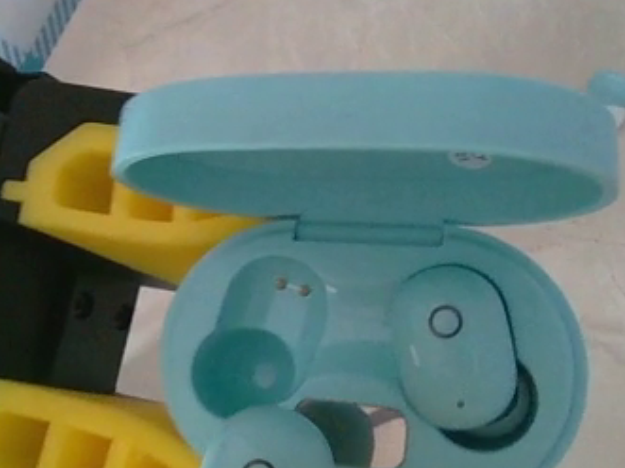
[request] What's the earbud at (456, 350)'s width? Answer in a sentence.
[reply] I'd estimate 1.4 centimetres.
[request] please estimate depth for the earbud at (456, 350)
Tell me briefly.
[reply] About 9.1 centimetres.
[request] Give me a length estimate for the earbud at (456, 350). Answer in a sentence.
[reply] It comes to about 2.1 centimetres.
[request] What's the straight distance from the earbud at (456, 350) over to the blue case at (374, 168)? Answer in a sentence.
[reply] That's roughly 2.5 centimetres.
